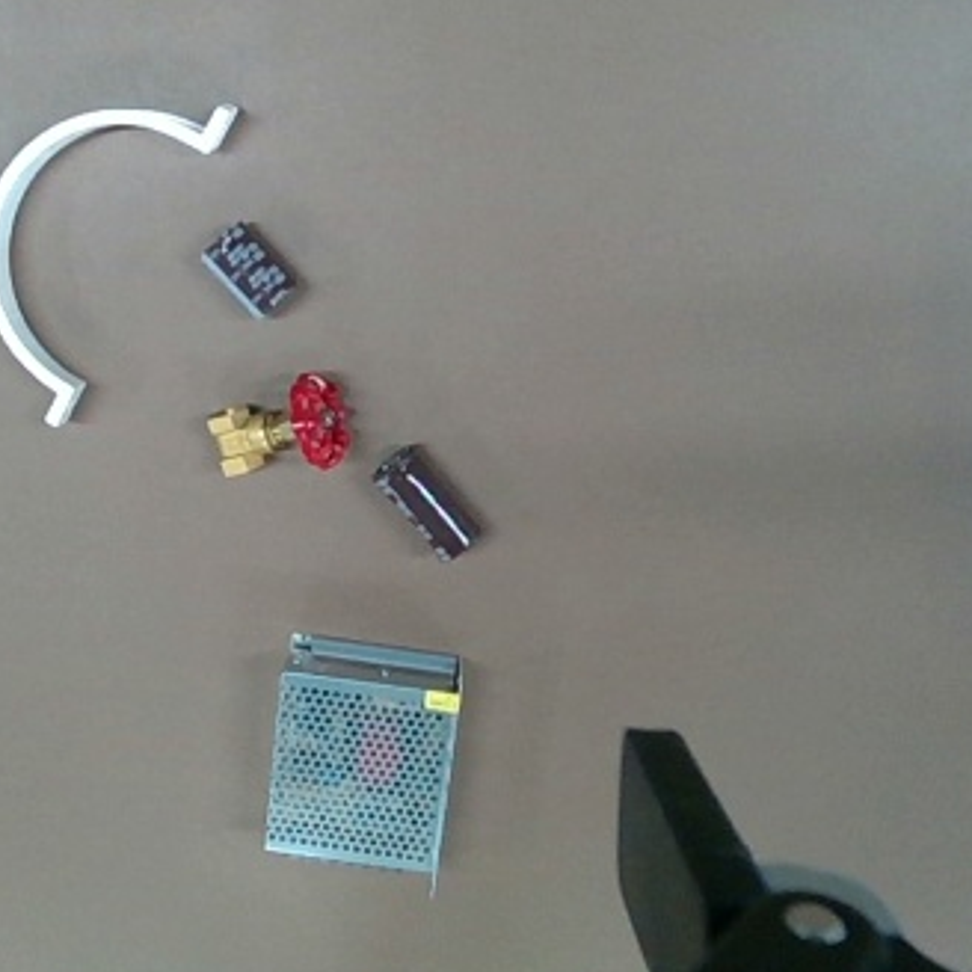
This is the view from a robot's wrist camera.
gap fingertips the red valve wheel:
43.7cm
